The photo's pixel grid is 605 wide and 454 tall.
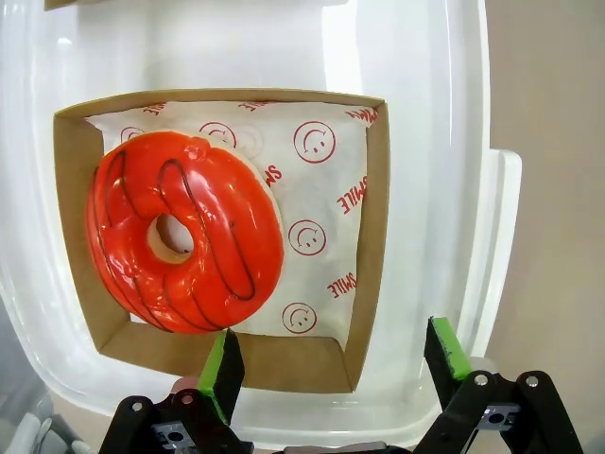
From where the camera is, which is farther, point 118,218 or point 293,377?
point 293,377

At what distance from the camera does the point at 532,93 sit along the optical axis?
0.438 ft

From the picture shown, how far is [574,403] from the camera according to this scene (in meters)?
0.20

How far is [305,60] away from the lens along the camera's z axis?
13.0 cm

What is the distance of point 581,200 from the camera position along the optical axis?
149 mm

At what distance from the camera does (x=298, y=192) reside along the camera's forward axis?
0.485ft

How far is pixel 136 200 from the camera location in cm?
12.3

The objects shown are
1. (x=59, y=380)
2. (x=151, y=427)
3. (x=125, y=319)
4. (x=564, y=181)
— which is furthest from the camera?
(x=59, y=380)

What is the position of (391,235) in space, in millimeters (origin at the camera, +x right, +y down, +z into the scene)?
(41, 2, 152)

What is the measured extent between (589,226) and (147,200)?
23.3 centimetres

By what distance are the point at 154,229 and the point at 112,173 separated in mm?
31

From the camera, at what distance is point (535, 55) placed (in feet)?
0.41

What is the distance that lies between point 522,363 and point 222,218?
0.698 ft

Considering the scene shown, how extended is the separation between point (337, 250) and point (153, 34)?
0.13 meters

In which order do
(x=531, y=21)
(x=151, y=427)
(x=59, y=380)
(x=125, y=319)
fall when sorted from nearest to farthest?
1. (x=151, y=427)
2. (x=531, y=21)
3. (x=125, y=319)
4. (x=59, y=380)

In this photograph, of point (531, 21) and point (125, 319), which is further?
point (125, 319)

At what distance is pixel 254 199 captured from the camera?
0.413 feet

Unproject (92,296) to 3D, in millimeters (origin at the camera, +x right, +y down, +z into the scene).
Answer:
(-110, 34, 155)

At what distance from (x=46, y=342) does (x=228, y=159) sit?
0.21 metres

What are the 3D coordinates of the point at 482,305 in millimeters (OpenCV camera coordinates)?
(84, 34, 142)

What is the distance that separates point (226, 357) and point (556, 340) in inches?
8.38

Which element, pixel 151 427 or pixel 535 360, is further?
pixel 535 360

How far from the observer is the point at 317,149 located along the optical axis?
141 millimetres
